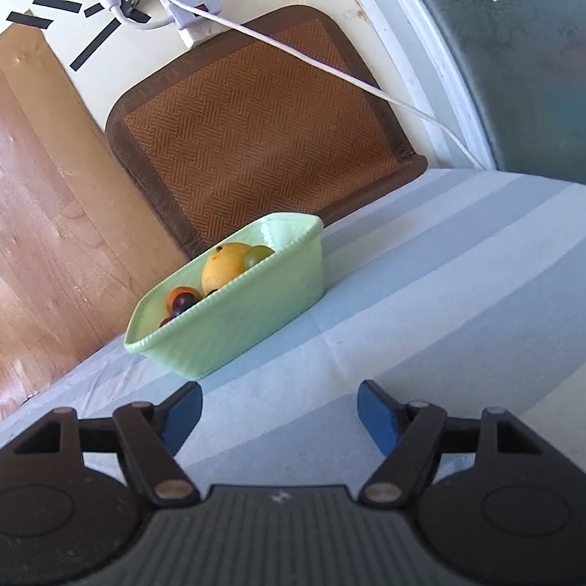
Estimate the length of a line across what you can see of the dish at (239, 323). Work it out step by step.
Actual span ≈ 14.9 cm
Edges: (144, 356), (322, 237)
Apparent span = sqrt((322 - 144)^2 + (356 - 237)^2) = 214 px
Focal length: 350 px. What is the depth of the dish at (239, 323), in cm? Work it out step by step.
Depth = focal length * actual span / apparent span = 350 * 14.9 / 214 = 24.4 cm
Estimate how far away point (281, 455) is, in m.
0.157
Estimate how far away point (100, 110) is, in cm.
41.2
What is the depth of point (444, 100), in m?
0.431
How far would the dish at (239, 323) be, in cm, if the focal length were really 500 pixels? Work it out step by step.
Depth = focal length * actual span / apparent span = 500 * 14.9 / 214 = 34.8 cm
